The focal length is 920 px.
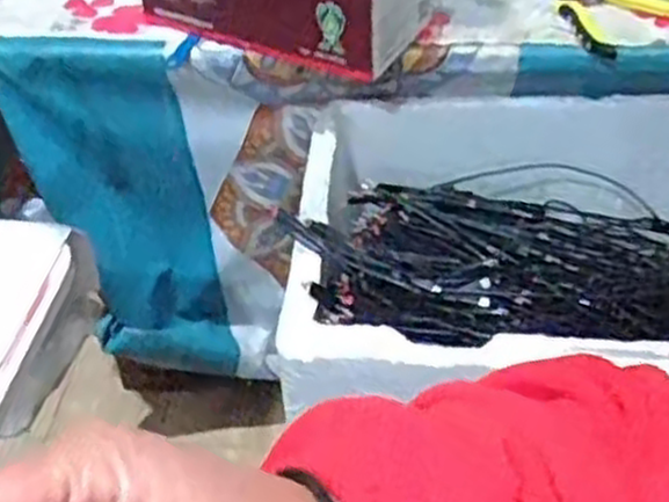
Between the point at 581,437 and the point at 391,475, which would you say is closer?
the point at 391,475

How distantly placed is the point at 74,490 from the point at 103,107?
2.208ft

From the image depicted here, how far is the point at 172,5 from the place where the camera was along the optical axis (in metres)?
0.822

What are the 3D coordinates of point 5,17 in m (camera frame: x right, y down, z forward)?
(-0.316, -0.224, 0.863)

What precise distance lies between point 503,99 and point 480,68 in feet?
0.193

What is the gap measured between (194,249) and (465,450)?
2.393ft

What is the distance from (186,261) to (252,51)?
284 mm

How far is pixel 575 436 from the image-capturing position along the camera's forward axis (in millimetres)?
359

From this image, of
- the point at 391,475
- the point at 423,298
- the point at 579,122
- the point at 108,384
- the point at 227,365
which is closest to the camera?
the point at 391,475

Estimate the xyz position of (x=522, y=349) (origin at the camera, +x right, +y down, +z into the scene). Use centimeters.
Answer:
(12.9, 6.8, 64.0)

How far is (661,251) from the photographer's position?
0.809 meters

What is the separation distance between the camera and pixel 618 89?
2.777ft

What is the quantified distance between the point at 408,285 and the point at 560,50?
0.849 feet

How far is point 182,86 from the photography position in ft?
2.785

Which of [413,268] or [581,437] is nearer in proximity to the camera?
[581,437]

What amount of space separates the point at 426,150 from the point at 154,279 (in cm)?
33.3

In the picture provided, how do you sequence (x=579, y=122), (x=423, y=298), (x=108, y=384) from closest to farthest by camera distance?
1. (x=423, y=298)
2. (x=579, y=122)
3. (x=108, y=384)

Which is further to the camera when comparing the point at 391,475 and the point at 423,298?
the point at 423,298

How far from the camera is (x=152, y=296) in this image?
3.304 ft

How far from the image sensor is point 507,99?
0.862m

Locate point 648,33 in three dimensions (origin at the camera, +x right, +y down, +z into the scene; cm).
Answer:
(27.4, -19.1, 81.4)

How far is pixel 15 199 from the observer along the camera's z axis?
1132 millimetres

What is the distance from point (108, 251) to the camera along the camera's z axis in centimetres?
96.6
